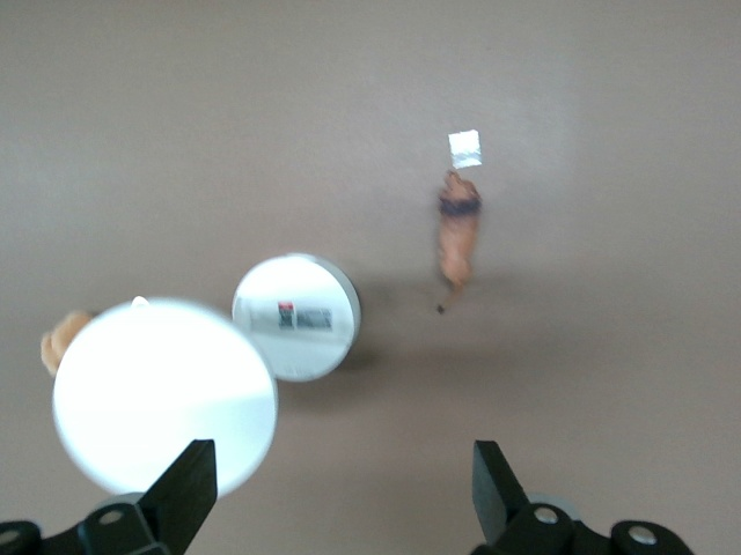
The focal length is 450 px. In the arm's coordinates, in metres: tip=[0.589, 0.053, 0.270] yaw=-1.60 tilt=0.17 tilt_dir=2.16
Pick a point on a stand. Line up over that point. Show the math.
Stand: pixel (163, 394)
Where the gripper would land: (404, 292)
Error right in the picture ≈ -0.113 m
Error up in the picture ≈ -0.010 m
Picture right, in the arm's axes = (cos(yaw), sin(yaw)) = (cos(-1.60), sin(-1.60)) = (-0.029, -1.000)
Picture up, in the arm's axes = (-sin(yaw), cos(yaw)) = (1.000, -0.029)
Move = error right × picture right + error up × picture up = -0.113 × (-0.029, -1.000) + (-0.010) × (1.000, -0.029) = (-0.007, 0.113) m
Target = tip + move = (0.589, 0.053) + (-0.007, 0.113) = (0.582, 0.166) m
Length of the move = √((-0.007)² + 0.113²) = 0.113 m
Lined up before moving (within 0.02 m)? 0.113 ≥ 0.02, so no
